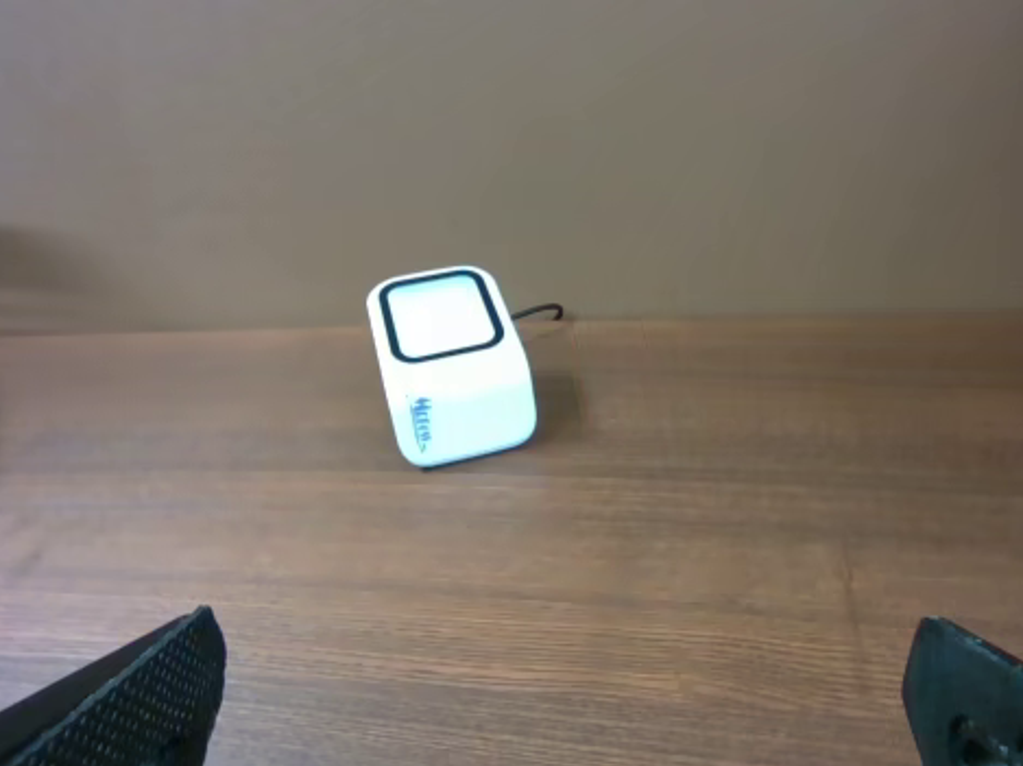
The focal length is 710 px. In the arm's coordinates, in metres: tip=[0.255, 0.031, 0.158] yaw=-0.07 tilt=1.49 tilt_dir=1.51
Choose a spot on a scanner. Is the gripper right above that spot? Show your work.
Scanner: pixel (452, 367)
Where the gripper would land: below the picture
Gap right in the picture ≈ -0.079 m
Gap up in the picture ≈ 0.316 m
Picture right, in the arm's axes = (cos(yaw), sin(yaw)) = (cos(-0.07), sin(-0.07)) = (0.998, -0.070)
Picture up, in the arm's axes = (-sin(yaw), cos(yaw)) = (0.070, 0.998)
Move = gap right * picture right + gap up * picture up = -0.079 * (0.998, -0.070) + 0.316 * (0.070, 0.998) = (-0.057, 0.321) m
Goal = tip + move = (0.255, 0.031) + (-0.057, 0.321) = (0.198, 0.352) m
Distance to move = sqrt((-0.057)^2 + 0.321^2) = 0.326 m
Lined up (within 0.02 m)? 0.326 >= 0.02, so no
